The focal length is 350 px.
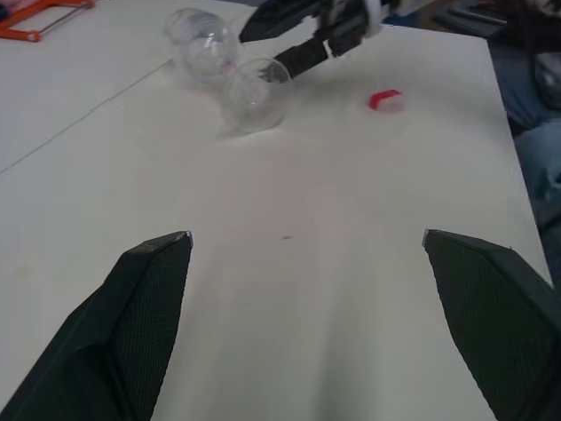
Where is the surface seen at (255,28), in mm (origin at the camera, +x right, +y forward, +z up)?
(-21, 294, 153)

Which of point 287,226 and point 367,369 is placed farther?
point 287,226

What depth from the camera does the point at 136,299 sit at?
66 millimetres

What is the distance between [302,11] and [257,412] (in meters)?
0.289

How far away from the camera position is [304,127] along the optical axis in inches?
13.03

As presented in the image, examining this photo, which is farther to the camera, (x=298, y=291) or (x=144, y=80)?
(x=144, y=80)

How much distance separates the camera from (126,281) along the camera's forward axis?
0.068 m

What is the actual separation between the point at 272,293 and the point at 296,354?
0.120 ft

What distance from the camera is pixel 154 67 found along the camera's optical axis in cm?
41.3

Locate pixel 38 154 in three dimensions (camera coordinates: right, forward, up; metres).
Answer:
(-0.194, 0.279, 0.045)

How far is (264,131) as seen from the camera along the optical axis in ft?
1.050

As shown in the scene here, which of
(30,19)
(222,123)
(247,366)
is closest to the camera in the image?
(247,366)

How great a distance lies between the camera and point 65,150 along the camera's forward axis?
285mm

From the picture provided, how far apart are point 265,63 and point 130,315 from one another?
305 mm

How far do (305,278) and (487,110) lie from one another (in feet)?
1.030

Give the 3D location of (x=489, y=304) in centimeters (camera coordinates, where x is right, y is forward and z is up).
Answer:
(4.3, 7.2, -1.9)

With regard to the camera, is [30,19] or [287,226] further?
[30,19]

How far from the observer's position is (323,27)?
313 mm

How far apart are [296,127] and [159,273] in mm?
272

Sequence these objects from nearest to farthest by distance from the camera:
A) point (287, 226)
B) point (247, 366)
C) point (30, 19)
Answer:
point (247, 366) < point (287, 226) < point (30, 19)

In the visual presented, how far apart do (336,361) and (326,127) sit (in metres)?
0.222

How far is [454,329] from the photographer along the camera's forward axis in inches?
3.39

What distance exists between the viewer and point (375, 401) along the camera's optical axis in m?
0.162
